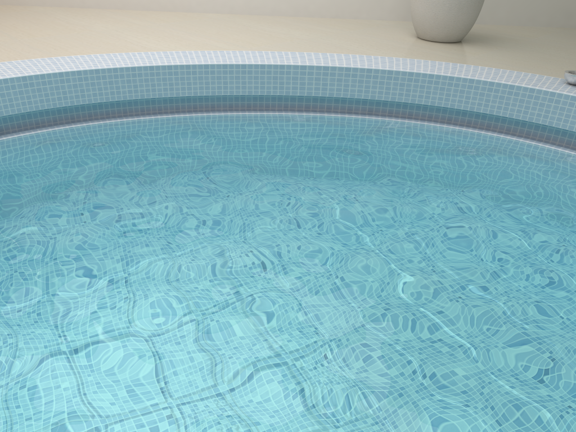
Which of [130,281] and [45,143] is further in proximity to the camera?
[45,143]

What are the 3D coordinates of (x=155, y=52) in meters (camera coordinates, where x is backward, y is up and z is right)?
(-3.31, 1.08, -0.88)

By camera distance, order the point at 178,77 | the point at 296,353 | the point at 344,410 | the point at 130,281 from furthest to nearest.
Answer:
1. the point at 178,77
2. the point at 130,281
3. the point at 296,353
4. the point at 344,410

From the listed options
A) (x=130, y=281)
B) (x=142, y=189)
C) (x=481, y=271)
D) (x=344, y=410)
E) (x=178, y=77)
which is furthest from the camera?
(x=178, y=77)

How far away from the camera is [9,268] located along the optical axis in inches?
70.9

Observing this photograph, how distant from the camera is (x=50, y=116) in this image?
9.85ft

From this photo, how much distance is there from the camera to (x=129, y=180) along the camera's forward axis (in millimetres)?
2430

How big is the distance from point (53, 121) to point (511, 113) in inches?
110

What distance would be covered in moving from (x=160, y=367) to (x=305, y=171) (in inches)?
56.1

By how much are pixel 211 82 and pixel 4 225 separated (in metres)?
1.60

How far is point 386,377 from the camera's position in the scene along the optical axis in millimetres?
1432

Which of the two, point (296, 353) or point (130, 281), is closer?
point (296, 353)

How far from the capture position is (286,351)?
4.94 feet

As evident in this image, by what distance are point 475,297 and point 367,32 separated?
11.6 feet

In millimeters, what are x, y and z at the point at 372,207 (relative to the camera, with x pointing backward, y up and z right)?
(-2295, 38, 387)

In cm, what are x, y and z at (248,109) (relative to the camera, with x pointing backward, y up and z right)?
(-342, 73, -27)

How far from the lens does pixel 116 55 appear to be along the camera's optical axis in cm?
320

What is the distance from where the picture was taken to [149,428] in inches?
49.5

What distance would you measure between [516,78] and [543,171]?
72 cm

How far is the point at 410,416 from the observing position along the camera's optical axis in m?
1.32

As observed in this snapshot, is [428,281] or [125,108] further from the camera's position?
[125,108]

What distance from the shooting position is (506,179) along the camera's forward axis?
2.62 meters

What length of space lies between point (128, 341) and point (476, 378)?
1037 mm
